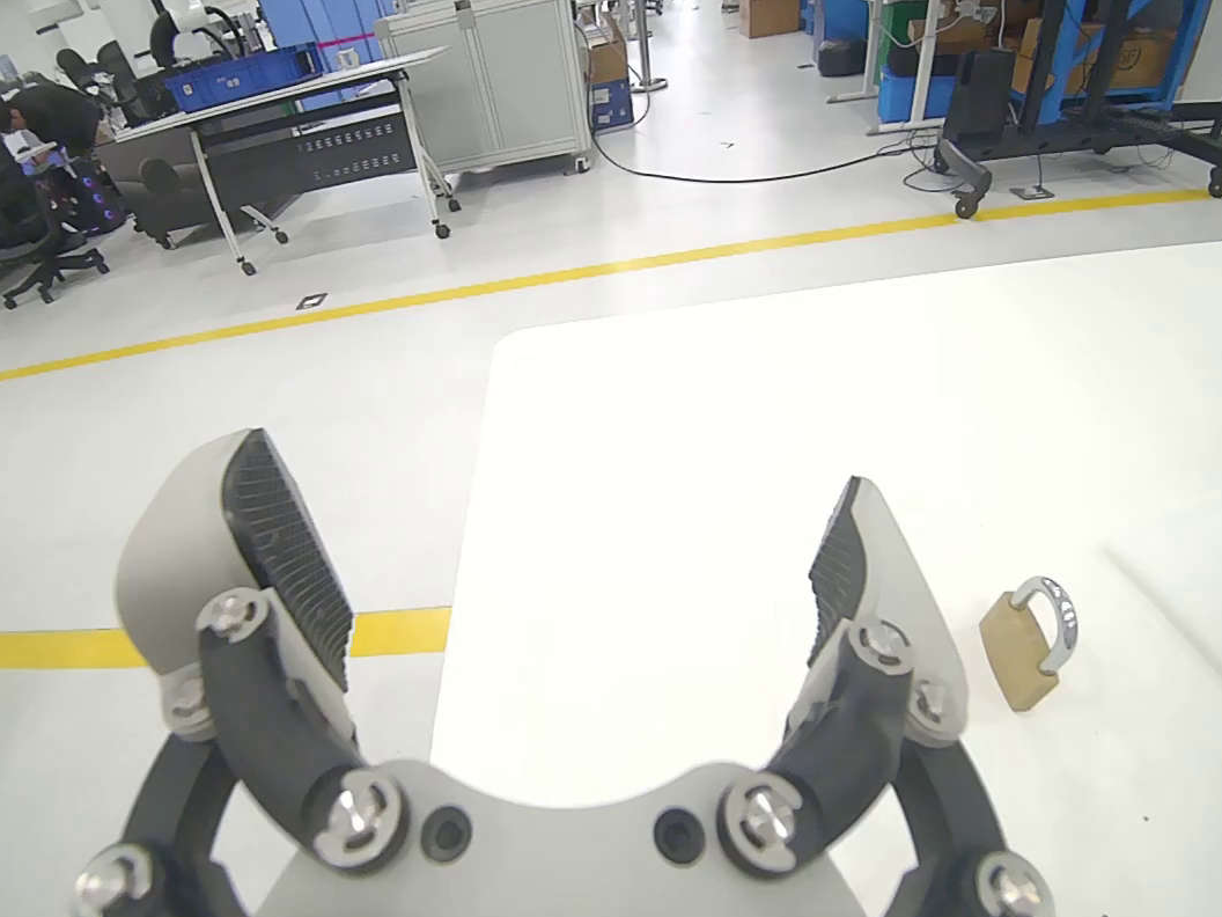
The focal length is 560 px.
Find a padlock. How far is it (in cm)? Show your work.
Pixel: (1025, 662)
Opposite edges: (1011, 594), (1056, 685)
Apparent size = sqrt((1056 - 1011)^2 + (685 - 594)^2) = 102 px
Physical size ≈ 4.1 cm
Distance = focal length * physical size / apparent size = 560 * 4.1 / 102 = 22.5 cm
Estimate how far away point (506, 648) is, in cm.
30.9
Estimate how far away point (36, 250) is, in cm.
323.7
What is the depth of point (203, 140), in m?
2.559
